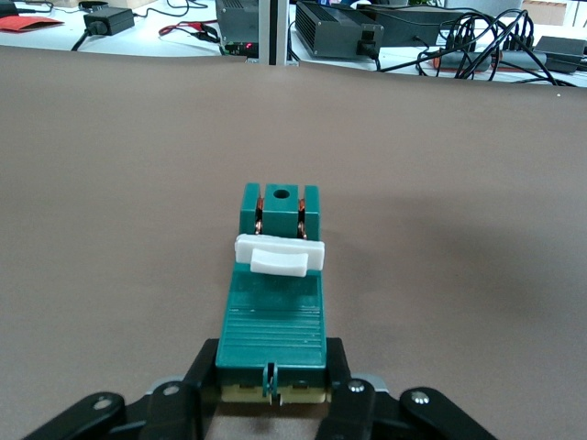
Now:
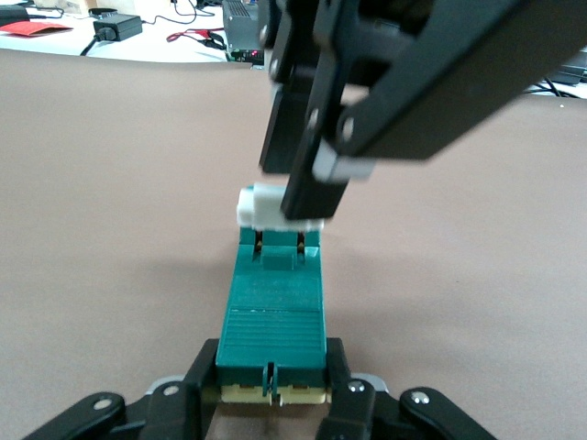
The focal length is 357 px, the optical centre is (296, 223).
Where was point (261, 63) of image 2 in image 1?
[256, 56]
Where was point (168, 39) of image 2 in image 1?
[160, 33]
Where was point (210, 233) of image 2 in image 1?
[208, 230]
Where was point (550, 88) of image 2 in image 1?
[547, 77]
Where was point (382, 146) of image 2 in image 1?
moved
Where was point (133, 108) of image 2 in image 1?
[127, 104]
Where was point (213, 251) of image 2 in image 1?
[211, 249]
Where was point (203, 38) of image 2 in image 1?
[196, 30]
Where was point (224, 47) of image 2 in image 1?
[217, 40]
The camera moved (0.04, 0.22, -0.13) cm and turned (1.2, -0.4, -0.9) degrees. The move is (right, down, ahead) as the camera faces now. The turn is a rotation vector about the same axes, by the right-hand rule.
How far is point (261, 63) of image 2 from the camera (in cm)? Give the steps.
Match in image 1: (256, 56)
Lens distortion: small
With the camera's turn undone = (256, 56) rotated by (-1.2, 0.4, 0.9) degrees = (261, 65)
Shift in y = 65 - 63 = 2 px, too small to triangulate
Depth by eye ≈ 58.1 cm
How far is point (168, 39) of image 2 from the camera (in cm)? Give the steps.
Match in image 1: (160, 33)
Lens distortion: small
With the camera's turn undone = (160, 33) rotated by (-1.2, 0.4, 0.9) degrees = (167, 41)
Shift in y = 41 - 39 = 2 px, too small to triangulate
Depth by eye ≈ 67.3 cm
